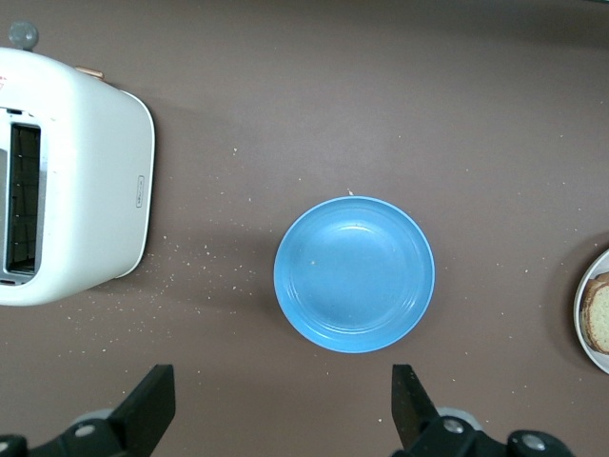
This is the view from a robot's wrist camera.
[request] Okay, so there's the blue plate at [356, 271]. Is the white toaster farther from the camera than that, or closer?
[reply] closer
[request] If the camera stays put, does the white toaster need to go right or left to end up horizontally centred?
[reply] right
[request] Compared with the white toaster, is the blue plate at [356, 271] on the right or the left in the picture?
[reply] right
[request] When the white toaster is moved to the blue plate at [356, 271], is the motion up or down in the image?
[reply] down
